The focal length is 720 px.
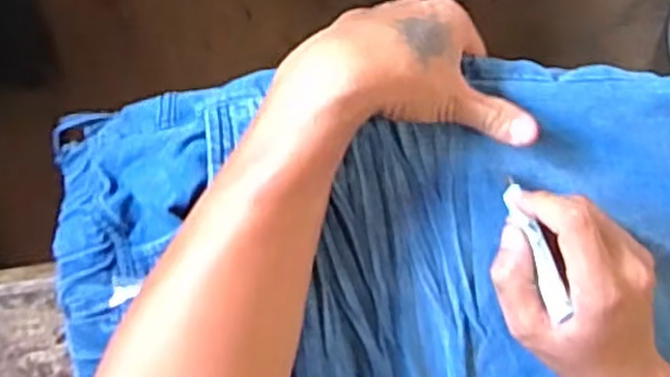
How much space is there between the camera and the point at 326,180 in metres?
0.398

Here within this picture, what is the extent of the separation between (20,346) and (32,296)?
0.032 m

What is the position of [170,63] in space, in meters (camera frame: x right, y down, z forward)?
(-0.293, -0.232, 1.393)

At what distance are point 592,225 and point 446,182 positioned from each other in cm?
10.4

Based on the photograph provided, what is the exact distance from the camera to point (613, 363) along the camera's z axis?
0.400 meters

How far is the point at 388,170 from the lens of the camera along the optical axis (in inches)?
17.56

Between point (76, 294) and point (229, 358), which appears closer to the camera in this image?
point (229, 358)

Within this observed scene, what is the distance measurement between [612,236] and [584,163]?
0.075 m

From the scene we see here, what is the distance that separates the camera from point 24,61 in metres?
1.373

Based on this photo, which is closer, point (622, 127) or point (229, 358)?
point (229, 358)

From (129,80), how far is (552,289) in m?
1.144

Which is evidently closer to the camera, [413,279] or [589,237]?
[589,237]

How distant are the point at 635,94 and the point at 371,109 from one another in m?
0.183

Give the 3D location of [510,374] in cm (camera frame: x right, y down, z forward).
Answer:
(11.7, 12.3, 46.7)

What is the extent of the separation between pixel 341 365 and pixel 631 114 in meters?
0.246

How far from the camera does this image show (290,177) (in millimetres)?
385

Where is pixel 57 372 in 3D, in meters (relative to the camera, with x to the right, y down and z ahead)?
(-0.166, 0.113, 0.487)

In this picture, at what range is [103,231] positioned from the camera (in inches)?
18.69

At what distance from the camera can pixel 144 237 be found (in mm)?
472

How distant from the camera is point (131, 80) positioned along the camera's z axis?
55.14 inches

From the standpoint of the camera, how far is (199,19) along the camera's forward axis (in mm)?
1377
